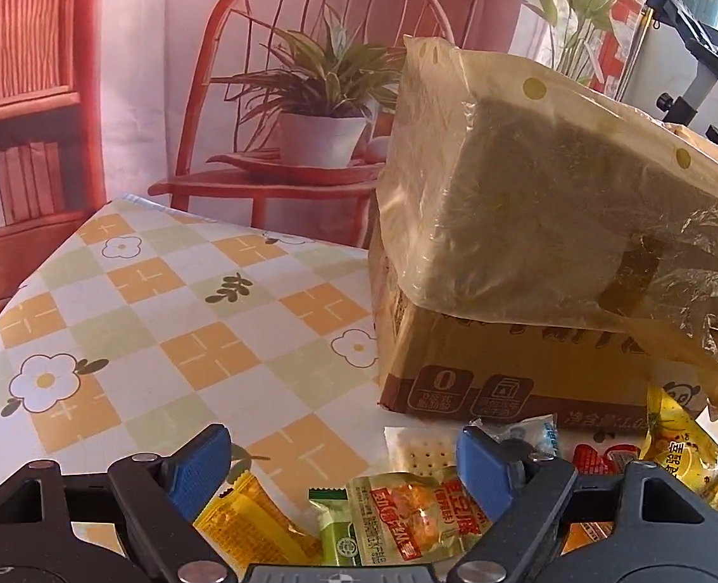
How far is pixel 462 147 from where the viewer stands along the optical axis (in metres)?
0.213

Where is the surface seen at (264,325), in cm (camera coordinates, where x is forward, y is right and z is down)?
(36.7, -7.4, 2.6)

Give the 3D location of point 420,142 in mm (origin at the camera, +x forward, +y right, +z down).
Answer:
(278, 38, -91)

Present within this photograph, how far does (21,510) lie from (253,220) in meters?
0.667

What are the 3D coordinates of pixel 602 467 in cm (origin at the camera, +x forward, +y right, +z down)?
(29.3, 17.8, 12.4)

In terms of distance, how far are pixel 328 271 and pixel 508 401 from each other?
8.32 inches

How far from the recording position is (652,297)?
0.822 ft

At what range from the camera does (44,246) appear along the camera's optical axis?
0.540m

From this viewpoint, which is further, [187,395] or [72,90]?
[72,90]

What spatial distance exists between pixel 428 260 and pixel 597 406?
18.3cm

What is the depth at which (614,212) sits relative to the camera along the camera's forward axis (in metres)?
0.221

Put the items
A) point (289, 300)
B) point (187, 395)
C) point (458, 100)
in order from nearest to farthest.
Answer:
1. point (458, 100)
2. point (187, 395)
3. point (289, 300)

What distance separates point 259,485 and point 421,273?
145mm

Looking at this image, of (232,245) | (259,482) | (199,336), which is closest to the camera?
(259,482)

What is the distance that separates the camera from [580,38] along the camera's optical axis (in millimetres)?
780

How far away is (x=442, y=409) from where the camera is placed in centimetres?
30.9

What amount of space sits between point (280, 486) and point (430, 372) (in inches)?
4.50

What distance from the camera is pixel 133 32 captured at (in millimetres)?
453

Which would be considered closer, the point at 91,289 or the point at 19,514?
the point at 19,514

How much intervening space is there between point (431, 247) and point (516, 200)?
0.050m

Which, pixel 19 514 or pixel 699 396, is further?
pixel 699 396

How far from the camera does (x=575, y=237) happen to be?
230mm

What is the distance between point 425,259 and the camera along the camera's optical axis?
24.9cm
